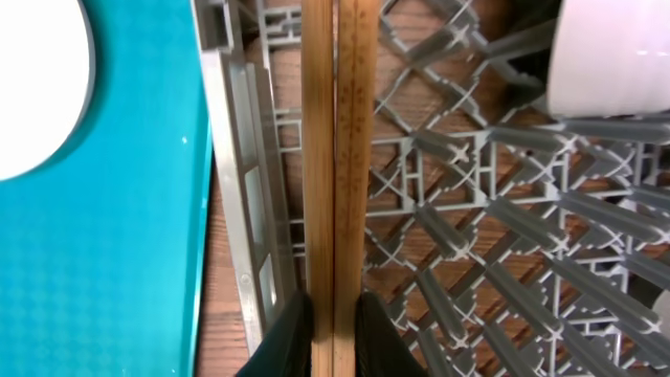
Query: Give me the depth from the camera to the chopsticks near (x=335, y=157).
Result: 0.079 m
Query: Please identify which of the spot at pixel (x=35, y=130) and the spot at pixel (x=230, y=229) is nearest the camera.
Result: The spot at pixel (x=230, y=229)
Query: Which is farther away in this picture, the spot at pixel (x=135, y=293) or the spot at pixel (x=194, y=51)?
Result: The spot at pixel (x=135, y=293)
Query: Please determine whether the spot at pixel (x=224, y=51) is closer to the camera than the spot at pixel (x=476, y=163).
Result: Yes
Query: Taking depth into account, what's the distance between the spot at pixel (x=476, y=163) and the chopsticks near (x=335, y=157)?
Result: 0.188 m
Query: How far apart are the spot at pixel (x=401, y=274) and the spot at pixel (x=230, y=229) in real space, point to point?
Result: 0.159 m
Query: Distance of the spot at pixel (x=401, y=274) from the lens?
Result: 0.270 m
